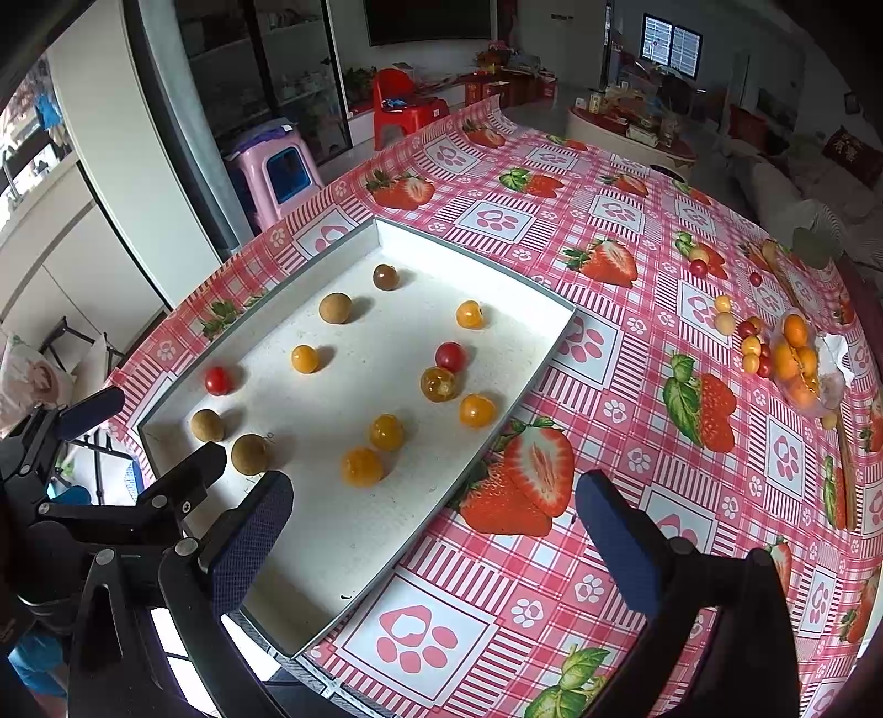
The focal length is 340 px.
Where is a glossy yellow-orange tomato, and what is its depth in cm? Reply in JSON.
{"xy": [387, 434], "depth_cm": 20.1}
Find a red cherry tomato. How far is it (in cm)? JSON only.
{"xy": [448, 355], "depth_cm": 22.9}
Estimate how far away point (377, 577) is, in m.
0.149
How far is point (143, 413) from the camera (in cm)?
21.9
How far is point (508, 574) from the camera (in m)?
0.173
